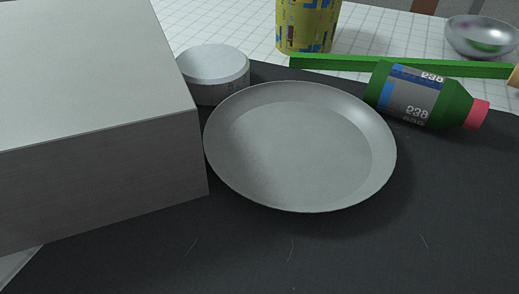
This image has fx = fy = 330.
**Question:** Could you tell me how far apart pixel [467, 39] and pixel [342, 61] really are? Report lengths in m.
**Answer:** 0.163

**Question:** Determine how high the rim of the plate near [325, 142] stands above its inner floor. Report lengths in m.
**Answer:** 0.016

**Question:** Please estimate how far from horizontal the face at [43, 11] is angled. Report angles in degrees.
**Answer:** 0

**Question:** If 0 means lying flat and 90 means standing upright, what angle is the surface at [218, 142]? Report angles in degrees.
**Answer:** 37

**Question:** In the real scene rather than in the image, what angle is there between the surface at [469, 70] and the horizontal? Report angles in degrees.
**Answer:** 90

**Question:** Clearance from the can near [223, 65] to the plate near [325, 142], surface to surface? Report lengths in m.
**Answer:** 0.008

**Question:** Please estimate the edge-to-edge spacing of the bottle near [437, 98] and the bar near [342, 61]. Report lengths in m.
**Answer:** 0.042

